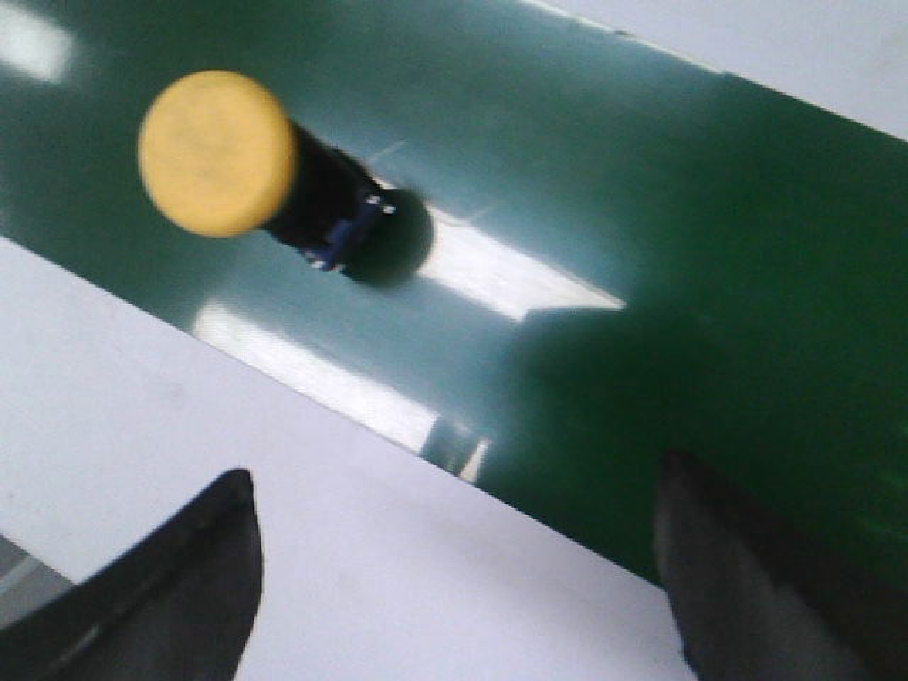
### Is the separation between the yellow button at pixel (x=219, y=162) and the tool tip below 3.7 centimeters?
nope

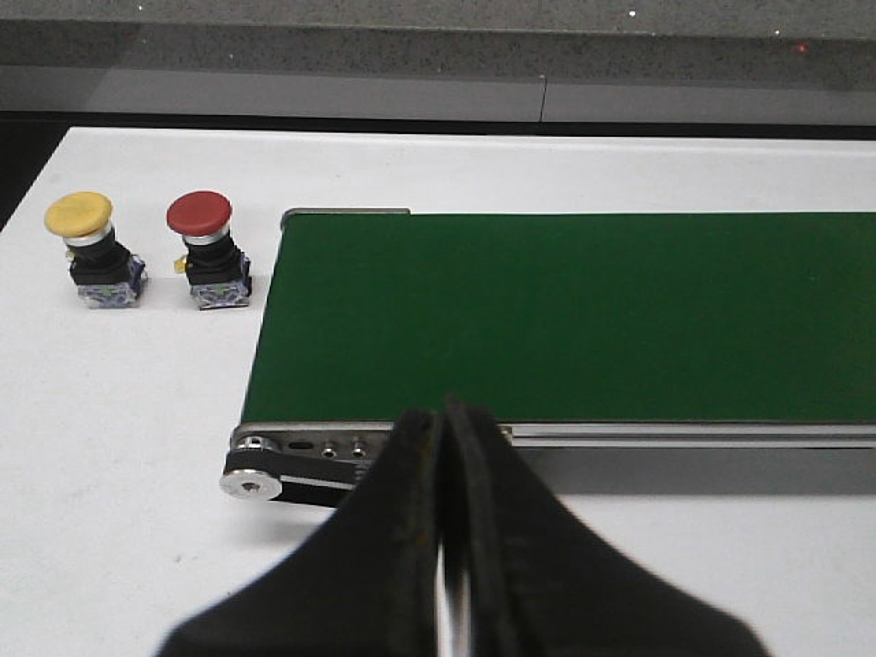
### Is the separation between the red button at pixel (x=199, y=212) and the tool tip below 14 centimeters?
nope

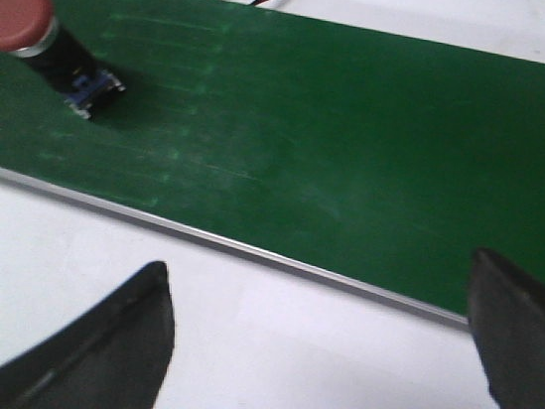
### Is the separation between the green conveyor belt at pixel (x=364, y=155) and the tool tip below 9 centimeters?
nope

